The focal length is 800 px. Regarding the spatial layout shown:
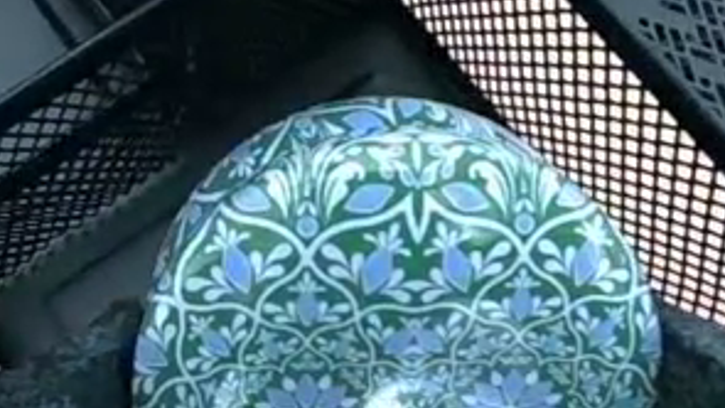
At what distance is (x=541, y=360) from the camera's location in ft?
0.302

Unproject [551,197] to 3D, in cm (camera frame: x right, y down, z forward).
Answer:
(2.0, -0.1, 8.8)

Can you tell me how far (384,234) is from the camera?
0.280 feet

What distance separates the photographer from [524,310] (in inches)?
3.54

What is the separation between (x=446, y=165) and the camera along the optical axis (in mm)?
85

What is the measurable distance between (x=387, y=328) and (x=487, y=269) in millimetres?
13

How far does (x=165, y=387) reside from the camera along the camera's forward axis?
0.087 m

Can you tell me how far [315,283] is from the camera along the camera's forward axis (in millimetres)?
86

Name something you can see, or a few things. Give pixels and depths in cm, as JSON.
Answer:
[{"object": "round blue-green patterned disc", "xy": [396, 347], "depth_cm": 8.9}]

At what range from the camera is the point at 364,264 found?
8.6cm

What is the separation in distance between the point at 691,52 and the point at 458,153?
47.3cm

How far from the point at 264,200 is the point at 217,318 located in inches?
0.55

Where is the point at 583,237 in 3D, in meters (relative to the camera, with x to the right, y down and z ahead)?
(0.024, 0.004, 0.090)

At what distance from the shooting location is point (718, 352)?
3.48 inches
